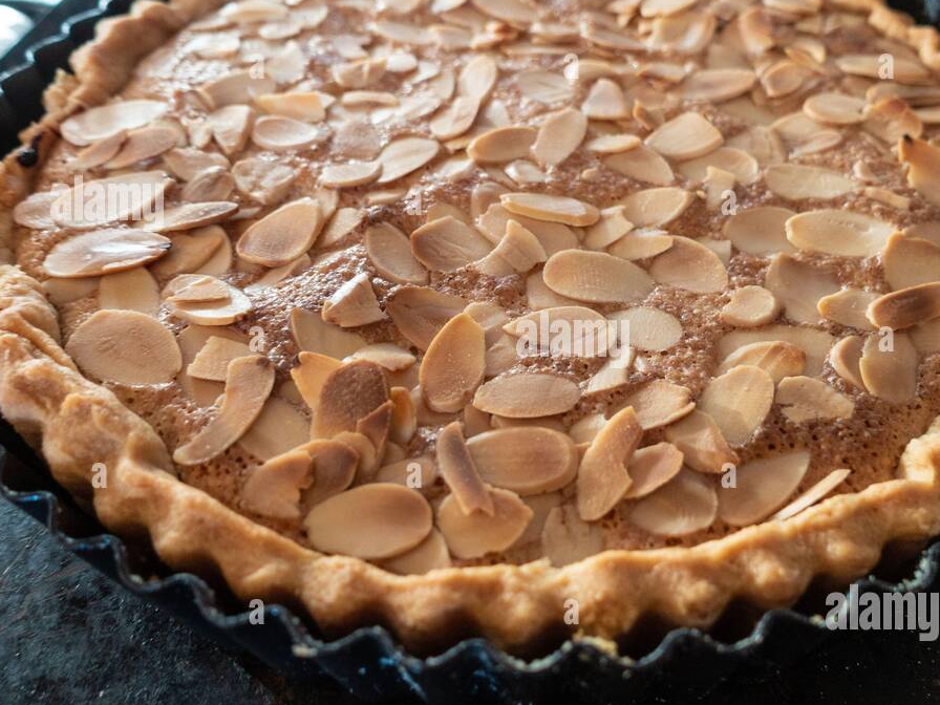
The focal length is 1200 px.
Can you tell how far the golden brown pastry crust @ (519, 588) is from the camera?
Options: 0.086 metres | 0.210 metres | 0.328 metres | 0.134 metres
0.210 metres
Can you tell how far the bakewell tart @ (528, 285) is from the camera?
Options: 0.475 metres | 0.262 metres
0.262 metres
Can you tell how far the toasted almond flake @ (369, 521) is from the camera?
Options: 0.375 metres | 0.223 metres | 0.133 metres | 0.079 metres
0.223 metres
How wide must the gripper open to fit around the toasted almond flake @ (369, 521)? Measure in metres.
0.014 metres.
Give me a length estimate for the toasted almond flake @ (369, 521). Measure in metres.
0.024 metres.
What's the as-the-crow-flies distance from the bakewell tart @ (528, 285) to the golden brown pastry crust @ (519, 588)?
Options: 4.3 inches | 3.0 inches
3.0 inches
